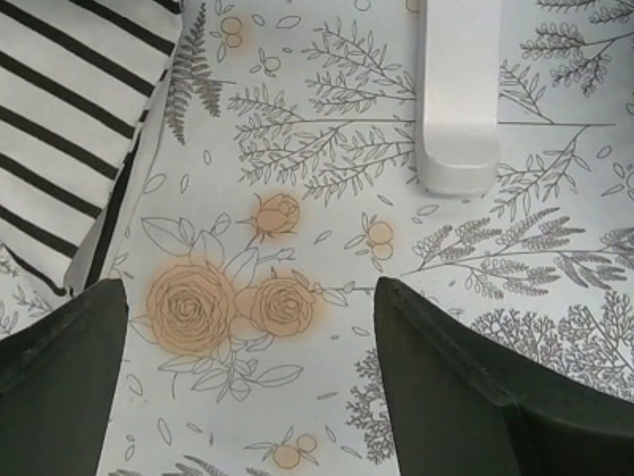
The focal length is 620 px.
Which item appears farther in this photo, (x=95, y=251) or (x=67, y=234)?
(x=95, y=251)

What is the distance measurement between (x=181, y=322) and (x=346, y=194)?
9.2 centimetres

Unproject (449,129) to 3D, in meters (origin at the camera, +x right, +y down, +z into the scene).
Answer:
(0.051, -0.042, 0.245)

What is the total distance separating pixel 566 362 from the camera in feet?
0.896

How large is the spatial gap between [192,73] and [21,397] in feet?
0.674

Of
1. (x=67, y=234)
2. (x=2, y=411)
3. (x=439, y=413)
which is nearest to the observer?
(x=2, y=411)

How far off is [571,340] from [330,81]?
0.148 m

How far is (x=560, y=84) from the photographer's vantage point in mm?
263

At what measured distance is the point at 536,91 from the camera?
264 millimetres

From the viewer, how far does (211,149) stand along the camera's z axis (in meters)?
0.267

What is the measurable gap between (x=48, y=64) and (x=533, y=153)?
0.200m

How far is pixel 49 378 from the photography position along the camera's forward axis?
9.3 cm

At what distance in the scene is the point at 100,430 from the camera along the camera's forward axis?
0.123m

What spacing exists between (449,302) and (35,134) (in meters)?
0.185

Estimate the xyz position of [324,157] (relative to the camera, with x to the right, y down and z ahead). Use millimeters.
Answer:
(3, -34, 267)

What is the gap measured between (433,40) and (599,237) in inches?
4.22

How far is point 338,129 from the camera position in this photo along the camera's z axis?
266mm

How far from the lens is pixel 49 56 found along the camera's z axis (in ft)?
0.760

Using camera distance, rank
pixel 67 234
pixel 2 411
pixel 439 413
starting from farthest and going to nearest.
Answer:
pixel 67 234 > pixel 439 413 > pixel 2 411

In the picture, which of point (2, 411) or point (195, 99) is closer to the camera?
point (2, 411)

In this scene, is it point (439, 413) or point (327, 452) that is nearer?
point (439, 413)

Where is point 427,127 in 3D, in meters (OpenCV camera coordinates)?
(0.042, -0.043, 0.244)

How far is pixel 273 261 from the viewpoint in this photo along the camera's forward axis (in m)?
0.271
